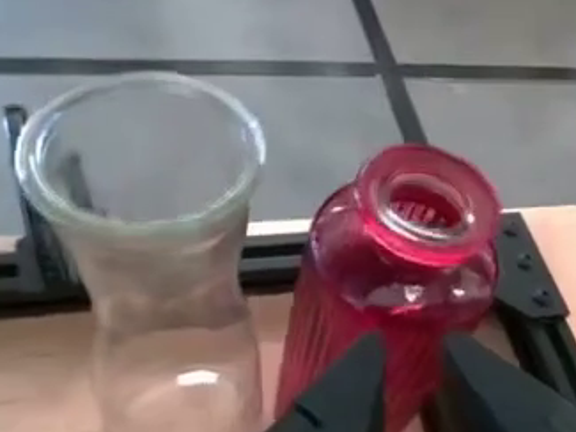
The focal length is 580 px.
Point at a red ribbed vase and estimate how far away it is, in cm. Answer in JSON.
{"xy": [390, 275], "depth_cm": 13.4}
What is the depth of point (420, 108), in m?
1.76
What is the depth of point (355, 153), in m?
1.59
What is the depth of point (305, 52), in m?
1.82
